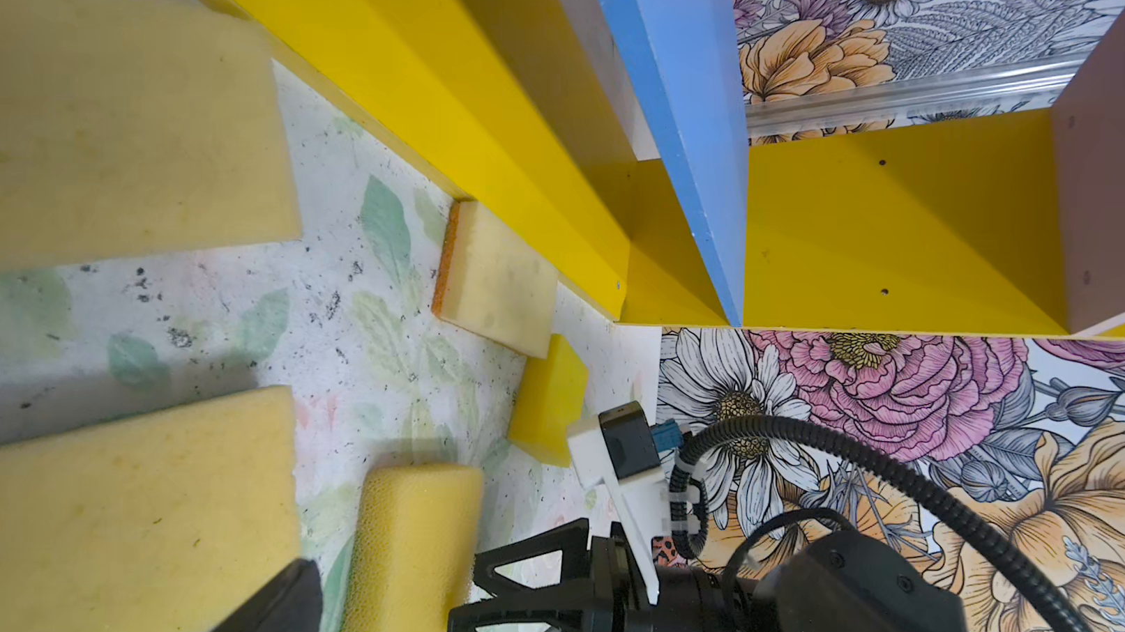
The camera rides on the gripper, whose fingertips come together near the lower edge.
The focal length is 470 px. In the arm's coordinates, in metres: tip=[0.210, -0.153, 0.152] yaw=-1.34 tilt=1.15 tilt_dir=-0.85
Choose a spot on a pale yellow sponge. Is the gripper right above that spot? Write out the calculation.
Pale yellow sponge: pixel (88, 543)
Where the gripper would land: (198, 489)
Offset right in the image ≈ -0.027 m
Offset up in the image ≈ -0.006 m
Image right, in the arm's axes = (cos(yaw), sin(yaw)) = (cos(-1.34), sin(-1.34)) = (0.229, -0.973)
Image up, in the arm's axes = (-sin(yaw), cos(yaw)) = (0.973, 0.229)
Move = offset right × image right + offset up × image up = -0.027 × (0.229, -0.973) + (-0.006) × (0.973, 0.229) = (-0.012, 0.025) m
Target = tip + move = (0.210, -0.153) + (-0.012, 0.025) = (0.198, -0.128) m
Length of the move = √((-0.012)² + 0.025²) = 0.028 m
Lined up (within 0.02 m)? 0.028 ≥ 0.02, so no
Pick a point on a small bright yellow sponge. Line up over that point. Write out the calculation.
Small bright yellow sponge: pixel (552, 389)
Where the gripper would land: (198, 489)
Offset right in the image ≈ 0.245 m
Offset up in the image ≈ -0.004 m
Image right, in the arm's axes = (cos(yaw), sin(yaw)) = (cos(-1.34), sin(-1.34)) = (0.229, -0.973)
Image up, in the arm's axes = (-sin(yaw), cos(yaw)) = (0.973, 0.229)
Move = offset right × image right + offset up × image up = 0.245 × (0.229, -0.973) + (-0.004) × (0.973, 0.229) = (0.052, -0.239) m
Target = tip + move = (0.210, -0.153) + (0.052, -0.239) = (0.262, -0.392) m
Length of the move = √(0.052² + (-0.239)²) = 0.245 m
Lined up before the move (within 0.02 m)? 0.245 ≥ 0.02, so no
